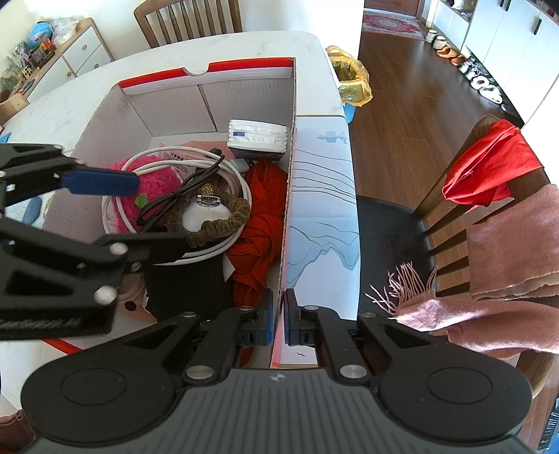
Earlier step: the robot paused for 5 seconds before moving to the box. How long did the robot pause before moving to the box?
The robot paused for 5 seconds.

Estimate depth: the wooden chair located at [432, 197]. In inches, please.
about 21.3 inches

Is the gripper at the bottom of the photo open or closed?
It looks closed

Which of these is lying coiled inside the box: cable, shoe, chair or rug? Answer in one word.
Cable

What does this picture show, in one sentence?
A robot's gripper is over an open box of cables, cloth and other odds and ends on a table, with chairs and a dark floor nearby.

